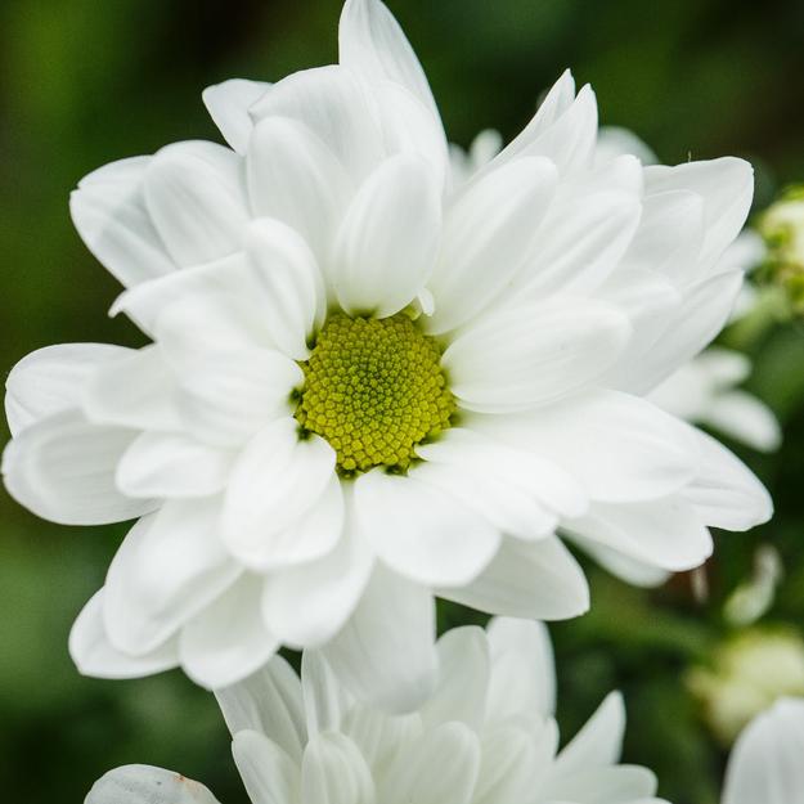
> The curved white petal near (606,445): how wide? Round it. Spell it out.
One centimetre.
